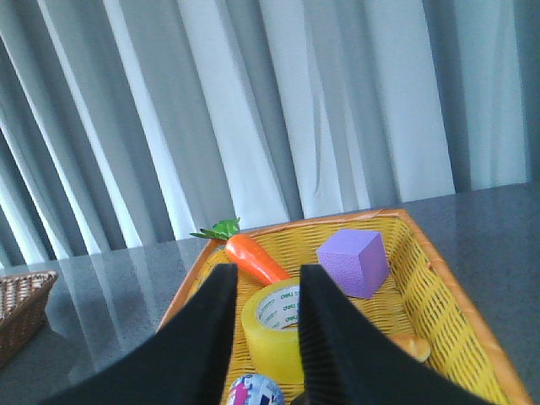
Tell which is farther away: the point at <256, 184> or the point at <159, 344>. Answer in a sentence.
Between the point at <256, 184> and the point at <159, 344>, the more distant from the lens is the point at <256, 184>.

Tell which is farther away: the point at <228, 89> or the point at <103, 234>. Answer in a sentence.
Between the point at <228, 89> and the point at <103, 234>, the more distant from the lens is the point at <103, 234>.

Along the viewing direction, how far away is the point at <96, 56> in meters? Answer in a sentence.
From the lens, the point at <96, 56> is about 0.768 metres away.

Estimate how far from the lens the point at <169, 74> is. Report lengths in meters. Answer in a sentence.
The depth at the point at <169, 74> is 0.758 metres.

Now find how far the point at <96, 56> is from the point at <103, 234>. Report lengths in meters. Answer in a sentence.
The vector from the point at <103, 234> to the point at <96, 56> has a length of 0.352 metres.

